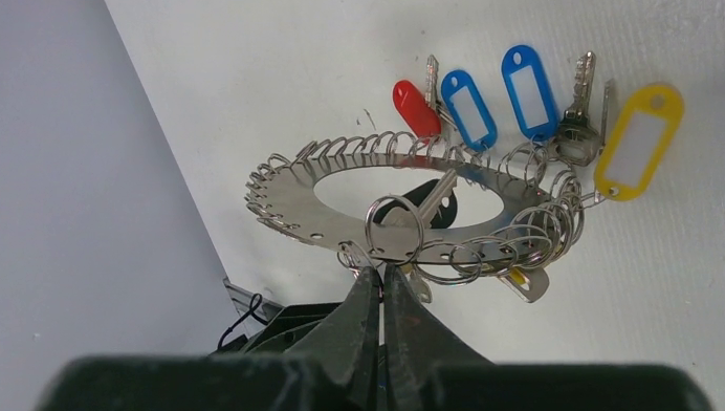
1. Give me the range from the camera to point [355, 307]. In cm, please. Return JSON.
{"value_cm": 10.3}
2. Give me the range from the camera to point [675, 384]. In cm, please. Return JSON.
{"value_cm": 3.0}
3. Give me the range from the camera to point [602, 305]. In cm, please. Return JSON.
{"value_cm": 23.8}
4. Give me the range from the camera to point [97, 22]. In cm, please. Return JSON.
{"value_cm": 83.0}
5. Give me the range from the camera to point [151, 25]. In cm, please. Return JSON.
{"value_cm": 63.8}
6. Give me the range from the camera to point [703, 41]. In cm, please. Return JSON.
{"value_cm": 16.0}
